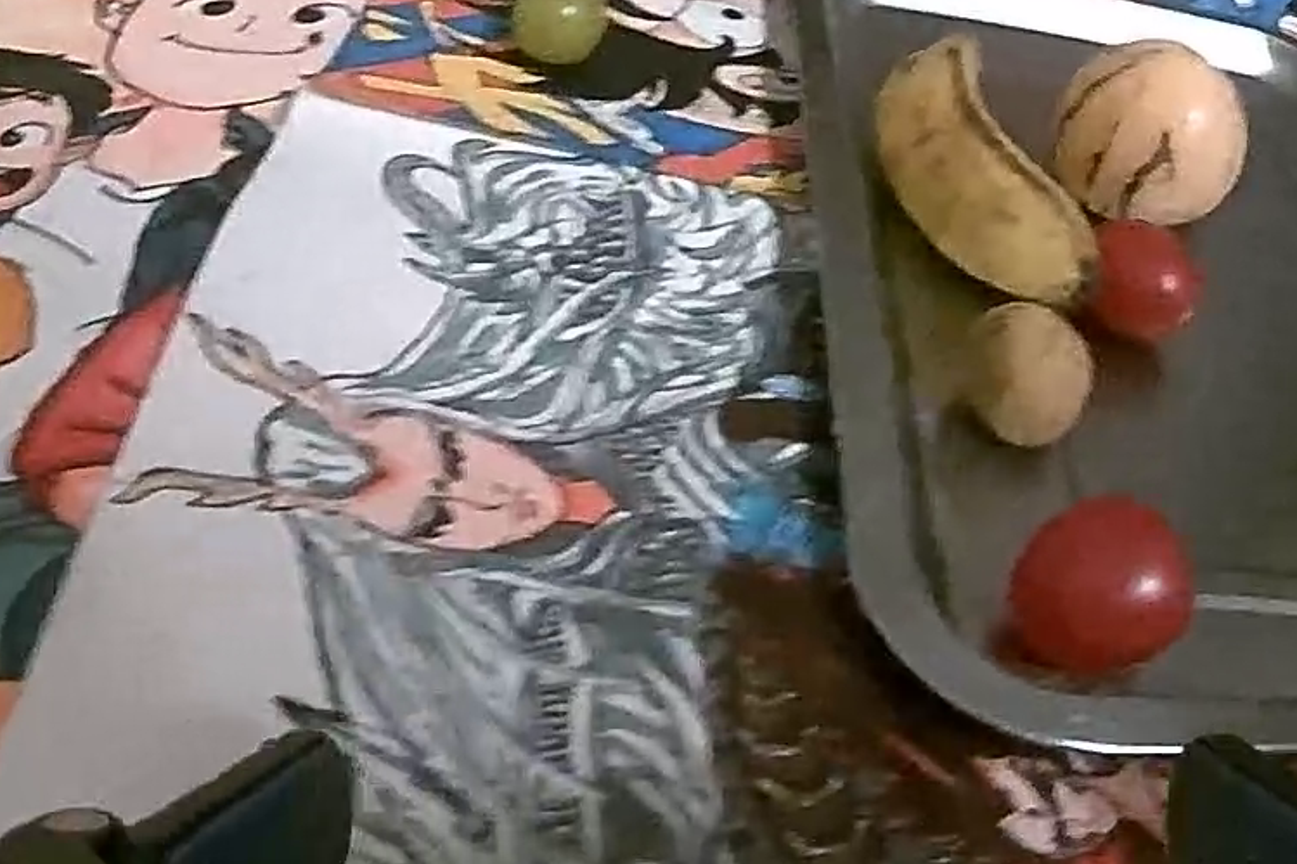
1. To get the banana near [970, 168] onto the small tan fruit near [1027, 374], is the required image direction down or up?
Down.
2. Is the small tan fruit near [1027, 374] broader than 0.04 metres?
No.
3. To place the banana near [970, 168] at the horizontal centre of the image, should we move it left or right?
Left.
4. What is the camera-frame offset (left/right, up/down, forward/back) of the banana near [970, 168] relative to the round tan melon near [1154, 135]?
0.052 metres to the left, then 0.014 metres down, then 0.019 metres back.
